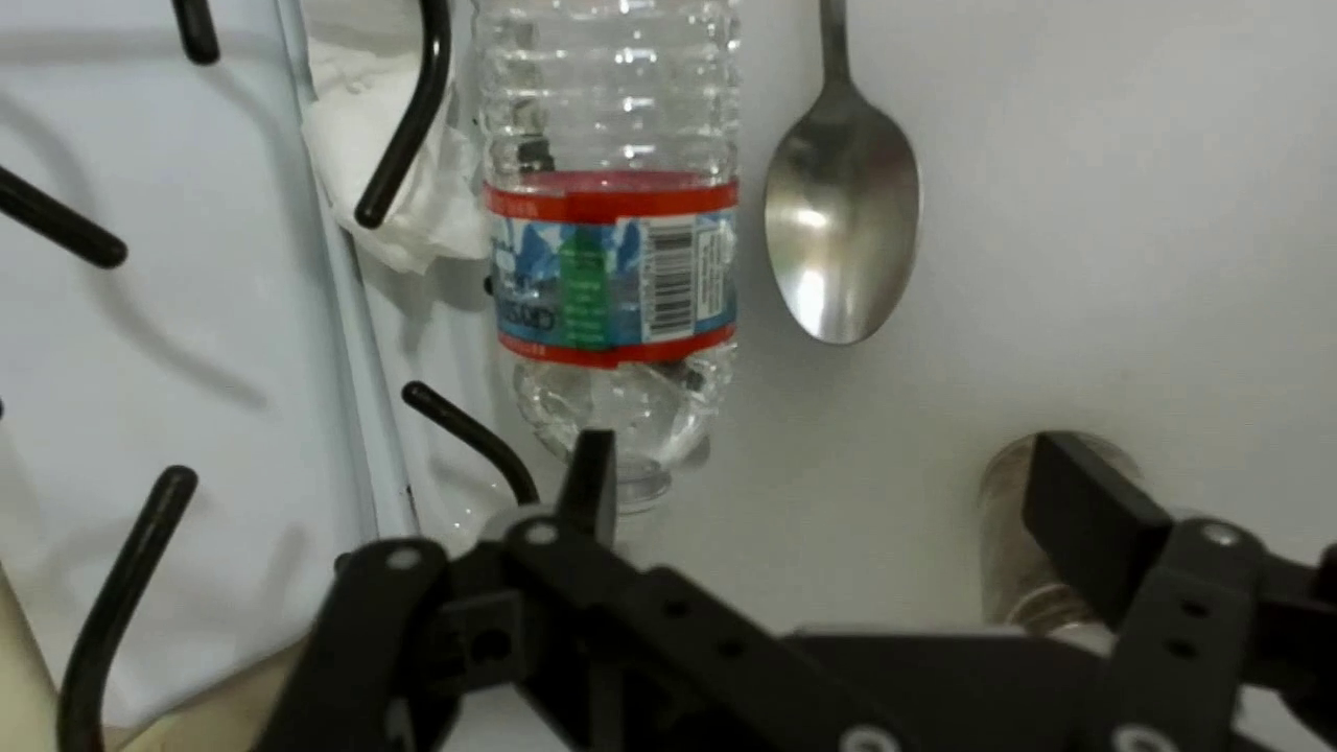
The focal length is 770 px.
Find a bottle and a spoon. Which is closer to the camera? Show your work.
Bottle: at (606, 71), depth ≈ 17.6 cm
Spoon: at (842, 181), depth ≈ 19.8 cm
Compare the depths: 17.6 < 19.8
Closer: bottle
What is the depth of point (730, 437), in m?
0.25
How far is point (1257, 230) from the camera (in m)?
0.18
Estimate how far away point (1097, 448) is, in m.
0.21
